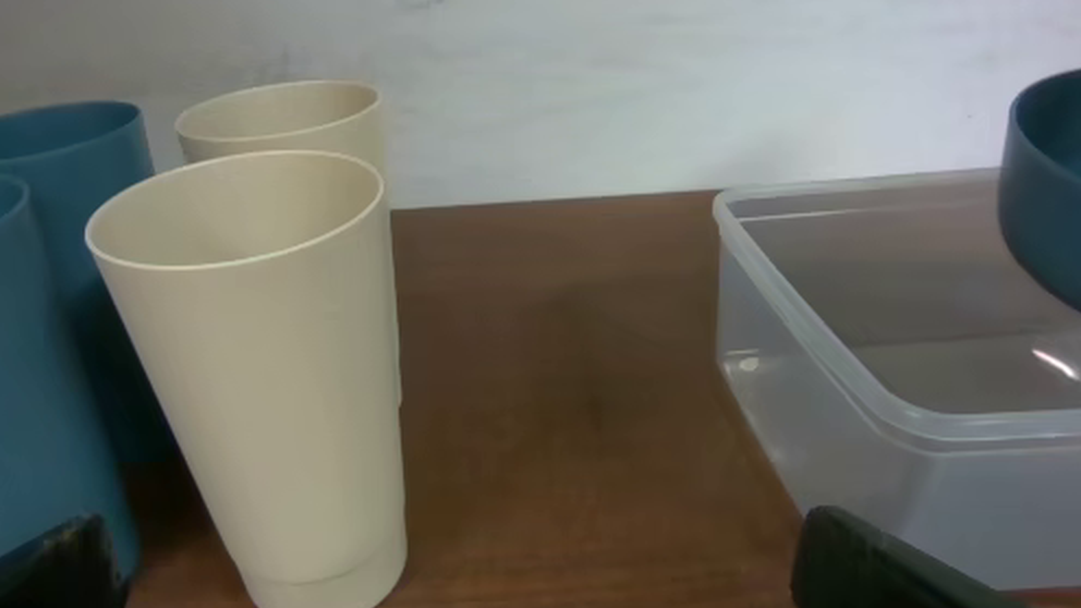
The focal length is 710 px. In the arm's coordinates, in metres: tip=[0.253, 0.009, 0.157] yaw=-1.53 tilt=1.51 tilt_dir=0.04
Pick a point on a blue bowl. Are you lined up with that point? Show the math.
Blue bowl: pixel (1075, 201)
Where the gripper would land if lowered vertically: below the image
Error right in the image ≈ 0.202 m
Error up in the image ≈ 0.153 m
Image right, in the arm's axes = (cos(yaw), sin(yaw)) = (cos(-1.53), sin(-1.53)) = (0.041, -0.999)
Image up, in the arm's axes = (-sin(yaw), cos(yaw)) = (0.999, 0.041)
Move = error right × image right + error up × image up = 0.202 × (0.041, -0.999) + 0.153 × (0.999, 0.041) = (0.161, -0.196) m
Target = tip + move = (0.253, 0.009) + (0.161, -0.196) = (0.414, -0.187) m
Length of the move = √(0.161² + (-0.196)²) = 0.254 m
Lined up (within 0.02 m)? 0.254 ≥ 0.02, so no
